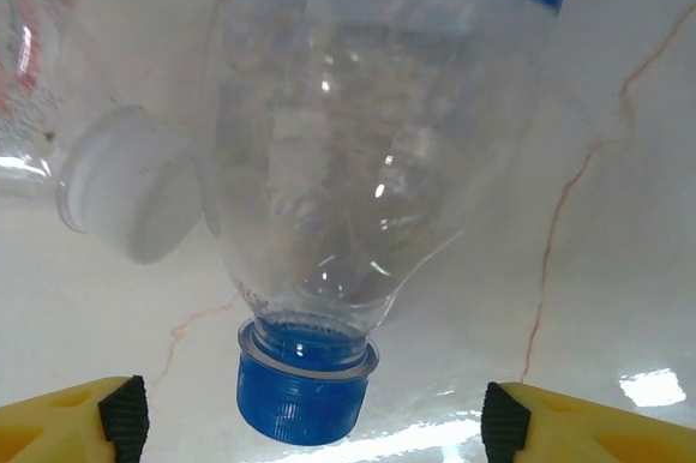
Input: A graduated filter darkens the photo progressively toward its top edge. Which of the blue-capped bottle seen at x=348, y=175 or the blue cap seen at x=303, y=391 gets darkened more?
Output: the blue-capped bottle
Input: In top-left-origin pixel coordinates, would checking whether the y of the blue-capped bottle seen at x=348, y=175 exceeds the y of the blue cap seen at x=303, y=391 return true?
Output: no
